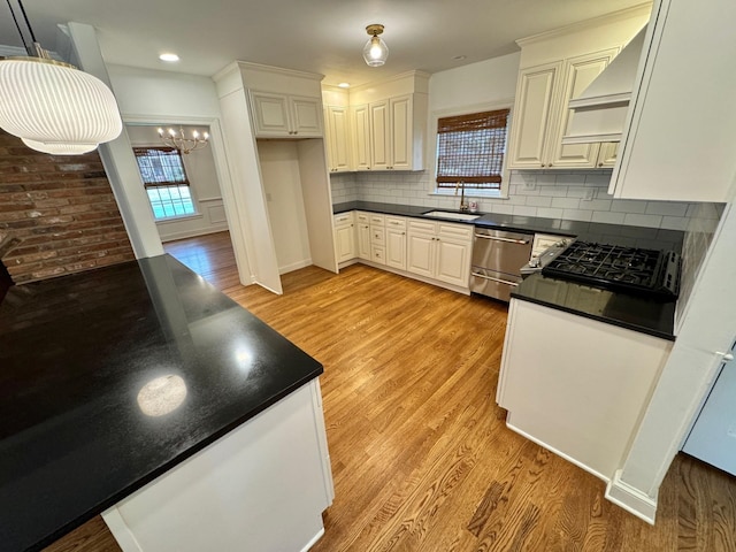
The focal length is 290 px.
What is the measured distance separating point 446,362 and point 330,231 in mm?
2431

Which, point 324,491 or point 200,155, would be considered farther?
point 200,155

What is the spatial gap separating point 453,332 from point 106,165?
3303 mm

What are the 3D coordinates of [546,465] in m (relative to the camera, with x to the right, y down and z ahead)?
(0.95, 1.01, 1.56)

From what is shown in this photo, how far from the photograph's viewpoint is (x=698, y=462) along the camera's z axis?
1.51 metres

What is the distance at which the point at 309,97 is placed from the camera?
11.0 feet

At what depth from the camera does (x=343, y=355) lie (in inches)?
97.5

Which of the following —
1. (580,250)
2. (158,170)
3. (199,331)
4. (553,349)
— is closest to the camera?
(199,331)

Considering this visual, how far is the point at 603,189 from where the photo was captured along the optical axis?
2588 mm

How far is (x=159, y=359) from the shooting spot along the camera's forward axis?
105 centimetres

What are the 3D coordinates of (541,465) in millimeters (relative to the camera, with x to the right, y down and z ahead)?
(921, 1007, 1562)

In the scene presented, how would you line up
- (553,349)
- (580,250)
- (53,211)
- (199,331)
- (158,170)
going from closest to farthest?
(199,331) → (553,349) → (580,250) → (53,211) → (158,170)

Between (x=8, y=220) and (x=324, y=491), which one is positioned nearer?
(x=324, y=491)

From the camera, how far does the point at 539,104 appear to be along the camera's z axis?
8.42 ft

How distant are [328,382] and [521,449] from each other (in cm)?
129

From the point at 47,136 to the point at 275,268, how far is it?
2576mm

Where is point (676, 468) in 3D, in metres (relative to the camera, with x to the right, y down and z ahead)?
(1.57, 0.98, 1.49)

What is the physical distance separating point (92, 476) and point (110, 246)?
2.84 m

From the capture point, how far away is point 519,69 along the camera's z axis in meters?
2.64

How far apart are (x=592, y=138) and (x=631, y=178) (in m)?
0.62

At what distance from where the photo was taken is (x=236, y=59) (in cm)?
271

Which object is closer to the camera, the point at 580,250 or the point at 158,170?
the point at 580,250

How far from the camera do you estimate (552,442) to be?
161 centimetres
